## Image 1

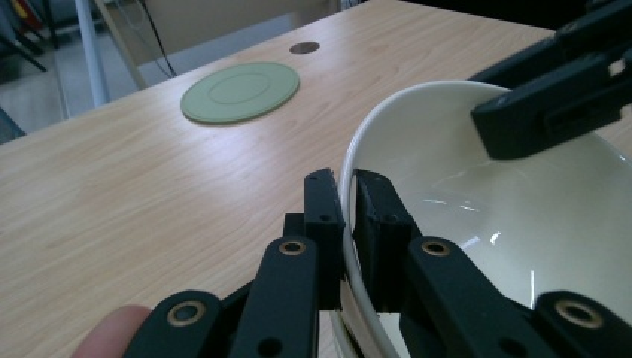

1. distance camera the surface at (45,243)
279 millimetres.
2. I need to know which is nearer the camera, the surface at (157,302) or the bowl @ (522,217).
The bowl @ (522,217).
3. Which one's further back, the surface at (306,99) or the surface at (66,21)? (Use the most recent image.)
The surface at (66,21).
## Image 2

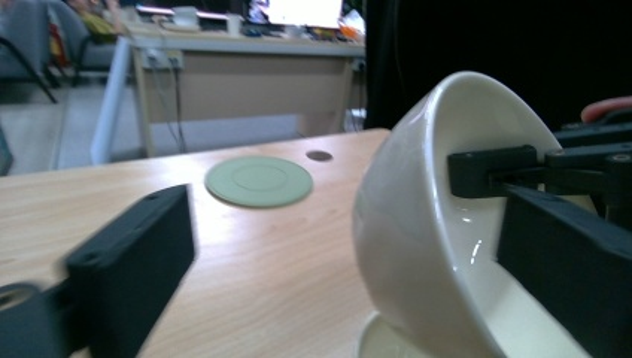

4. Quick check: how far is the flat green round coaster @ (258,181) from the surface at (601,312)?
446 millimetres.
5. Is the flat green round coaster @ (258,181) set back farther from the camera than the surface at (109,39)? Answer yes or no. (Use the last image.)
No.
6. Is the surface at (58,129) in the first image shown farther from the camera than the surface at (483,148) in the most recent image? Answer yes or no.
Yes.
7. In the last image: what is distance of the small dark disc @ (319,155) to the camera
604 millimetres.
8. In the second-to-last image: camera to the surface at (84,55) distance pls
2550 millimetres.
